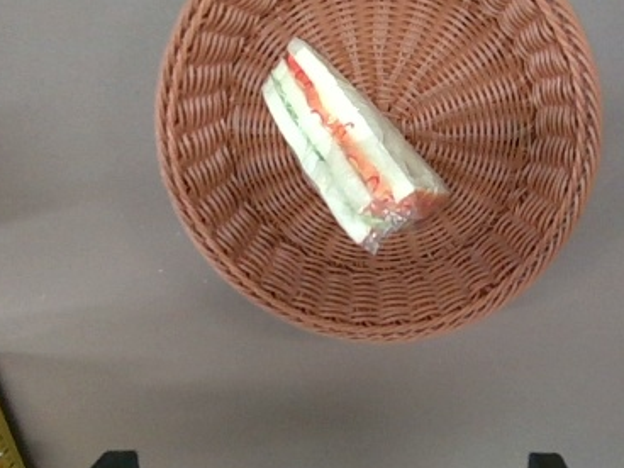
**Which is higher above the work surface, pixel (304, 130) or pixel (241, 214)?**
The one that's higher is pixel (304, 130).

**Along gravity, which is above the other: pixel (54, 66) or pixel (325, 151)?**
The one that's higher is pixel (325, 151).

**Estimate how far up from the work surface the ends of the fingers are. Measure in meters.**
To bring its tips level with the work surface, the hand must descend 0.350 m.

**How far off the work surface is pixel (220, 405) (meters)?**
Measured up from the work surface, pixel (220, 405) is at 0.000 m.

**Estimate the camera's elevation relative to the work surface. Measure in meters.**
The camera is 0.486 m above the work surface.

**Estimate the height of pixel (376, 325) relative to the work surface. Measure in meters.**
Measured up from the work surface, pixel (376, 325) is at 0.051 m.

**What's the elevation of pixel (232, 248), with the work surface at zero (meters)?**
Pixel (232, 248) is 0.045 m above the work surface.

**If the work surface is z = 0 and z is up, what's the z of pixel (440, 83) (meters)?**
Relative to the work surface, the height of pixel (440, 83) is 0.020 m.

